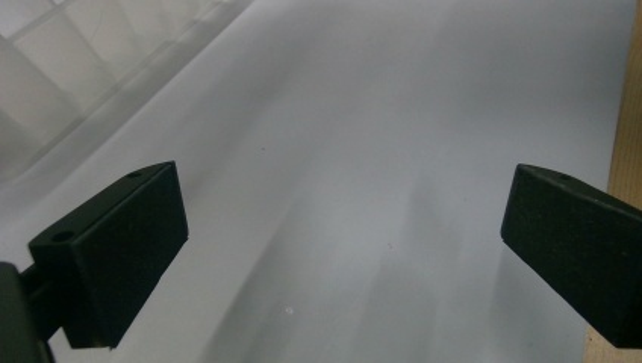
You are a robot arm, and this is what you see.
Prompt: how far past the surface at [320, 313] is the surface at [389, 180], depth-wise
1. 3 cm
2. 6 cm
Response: 1. 3 cm

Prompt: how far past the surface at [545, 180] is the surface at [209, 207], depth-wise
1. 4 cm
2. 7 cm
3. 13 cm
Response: 2. 7 cm

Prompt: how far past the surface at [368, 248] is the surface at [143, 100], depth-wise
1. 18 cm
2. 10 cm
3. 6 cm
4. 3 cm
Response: 3. 6 cm

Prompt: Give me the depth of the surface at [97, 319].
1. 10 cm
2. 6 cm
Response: 2. 6 cm

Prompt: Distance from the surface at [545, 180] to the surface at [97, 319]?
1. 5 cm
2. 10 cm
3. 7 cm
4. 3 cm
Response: 2. 10 cm

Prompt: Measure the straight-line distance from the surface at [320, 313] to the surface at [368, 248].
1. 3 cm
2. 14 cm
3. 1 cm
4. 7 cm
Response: 1. 3 cm

